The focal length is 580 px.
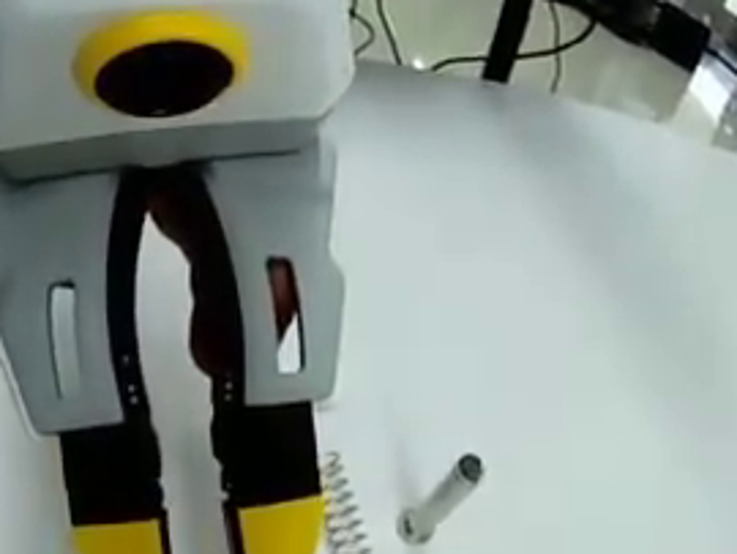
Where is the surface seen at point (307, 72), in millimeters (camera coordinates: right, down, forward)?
(-9, -35, 95)

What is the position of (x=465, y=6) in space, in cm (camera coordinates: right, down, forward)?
(67.1, -161.0, 320.8)

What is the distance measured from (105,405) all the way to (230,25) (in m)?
0.082

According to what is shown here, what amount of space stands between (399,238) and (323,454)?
160 mm

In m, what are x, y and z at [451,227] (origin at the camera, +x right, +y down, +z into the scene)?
(0.055, -0.033, 0.379)

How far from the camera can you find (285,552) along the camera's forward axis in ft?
0.406

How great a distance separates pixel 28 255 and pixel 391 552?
0.180 metres

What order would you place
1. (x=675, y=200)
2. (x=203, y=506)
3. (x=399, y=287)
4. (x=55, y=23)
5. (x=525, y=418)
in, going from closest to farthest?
1. (x=55, y=23)
2. (x=203, y=506)
3. (x=525, y=418)
4. (x=399, y=287)
5. (x=675, y=200)

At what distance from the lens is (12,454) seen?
0.657 feet

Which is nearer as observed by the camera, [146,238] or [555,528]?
[555,528]

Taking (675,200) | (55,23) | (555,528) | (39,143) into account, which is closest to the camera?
(55,23)

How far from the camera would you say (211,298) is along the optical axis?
141 mm

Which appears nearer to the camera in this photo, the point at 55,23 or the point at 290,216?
the point at 55,23

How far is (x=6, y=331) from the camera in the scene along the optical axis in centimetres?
10.7

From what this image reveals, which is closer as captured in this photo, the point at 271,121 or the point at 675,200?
the point at 271,121

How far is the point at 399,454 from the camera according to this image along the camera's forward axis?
25.1cm

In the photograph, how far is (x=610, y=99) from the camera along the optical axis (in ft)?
10.192

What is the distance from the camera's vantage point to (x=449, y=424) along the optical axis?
27.0 centimetres

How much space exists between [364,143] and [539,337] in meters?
0.191

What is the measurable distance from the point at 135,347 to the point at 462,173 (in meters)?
0.342

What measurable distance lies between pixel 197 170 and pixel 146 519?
0.263 feet

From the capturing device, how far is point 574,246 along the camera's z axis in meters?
0.406

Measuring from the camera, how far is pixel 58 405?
0.109m
